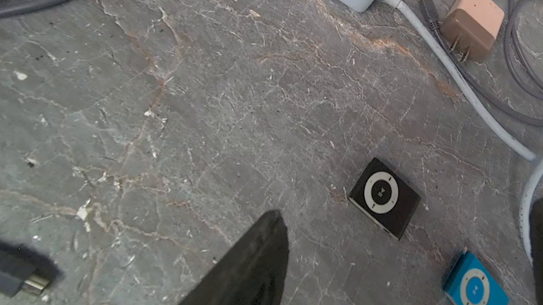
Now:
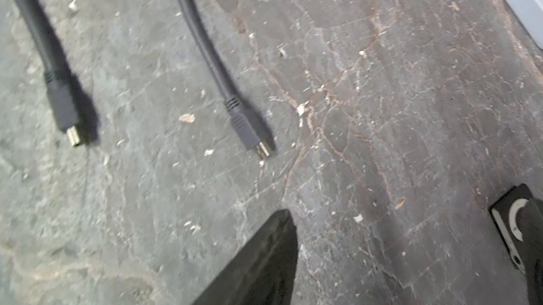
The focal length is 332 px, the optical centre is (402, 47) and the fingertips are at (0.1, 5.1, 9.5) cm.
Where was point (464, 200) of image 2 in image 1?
[319, 202]
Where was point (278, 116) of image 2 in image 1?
[51, 235]
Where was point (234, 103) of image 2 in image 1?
out of view
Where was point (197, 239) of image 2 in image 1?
out of view
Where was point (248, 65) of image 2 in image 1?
out of view
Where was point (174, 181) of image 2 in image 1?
out of view
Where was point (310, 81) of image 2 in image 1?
[85, 176]
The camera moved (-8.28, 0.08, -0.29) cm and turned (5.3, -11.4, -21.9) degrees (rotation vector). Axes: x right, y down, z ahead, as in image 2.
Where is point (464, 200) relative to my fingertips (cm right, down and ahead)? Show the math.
Match in image 1: (319, 202)
Lens distortion: small
Without the rotation = (319, 202) rotated by (-5.3, 11.4, 21.9) degrees = (326, 202)
Shift in x = 326 - 464 = -138 px
Pixels from centre = 326 - 402 = -76 px
Depth = (focal length × move right - pixels from centre × move ahead) / shift = (332 × (-8.28) - (-76) × (-0.29)) / (-138) = (-2748.96 - 22.04) / (-138) = -2771 / (-138) = 20.1 cm
Right of the camera ≈ 3.8 cm
Down from the camera ≈ 8.6 cm
From the fingertips = (right, down, depth) - fingertips = (3.8, 8.6, 20.1) - (0.1, 5.1, 9.5) = (3.7, 3.5, 10.6) cm
Between the fingers? no
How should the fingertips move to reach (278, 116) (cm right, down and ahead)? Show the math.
Match in image 1: (51, 235)
Lens distortion: small
Without the rotation = (51, 235) rotated by (-5.3, 11.4, 21.9) degrees = (118, 123)
Shift in x = 118 - 278 = -160 px
Pixels from centre = 118 - 402 = -284 px
Depth = (focal length × move right - pixels from centre × move ahead) / shift = (332 × (-8.28) - (-284) × (-0.29)) / (-160) = (-2748.96 - 82.36) / (-160) = -2831.32 / (-160) = 17.7 cm
Right of the camera ≈ -6.6 cm
Down from the camera ≈ 3.4 cm
From the fingertips = (right, down, depth) - fingertips = (-6.6, 3.4, 17.7) - (0.1, 5.1, 9.5) = (-6.7, -1.7, 8.2) cm
Between the fingers? no
